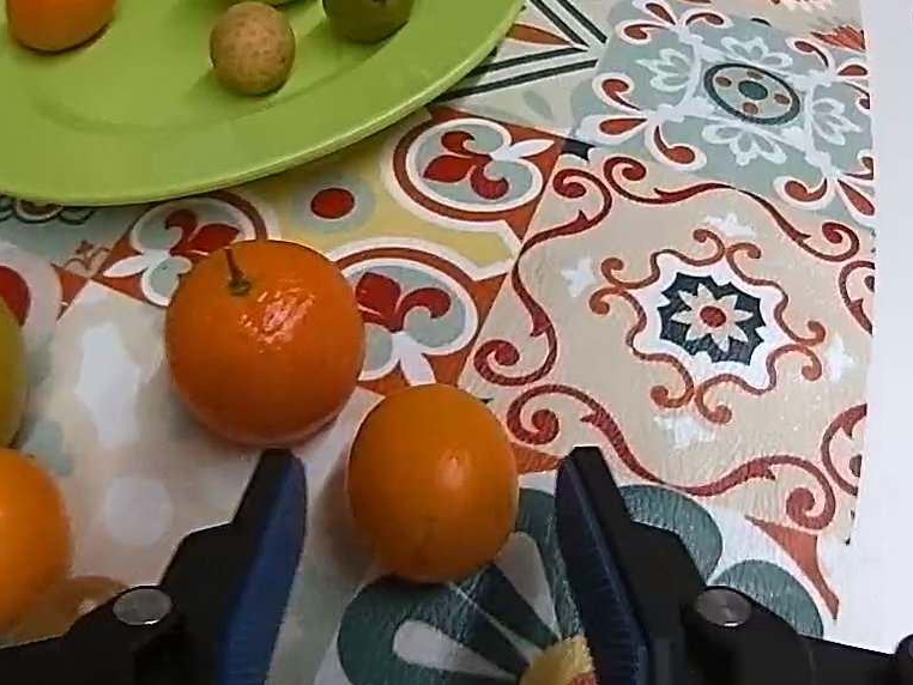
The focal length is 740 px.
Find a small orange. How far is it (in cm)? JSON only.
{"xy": [429, 468], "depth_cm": 11.8}
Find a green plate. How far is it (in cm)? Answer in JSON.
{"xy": [130, 116], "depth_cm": 21.2}
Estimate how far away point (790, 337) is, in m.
0.161
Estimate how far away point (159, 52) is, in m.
0.233
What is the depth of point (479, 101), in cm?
21.5
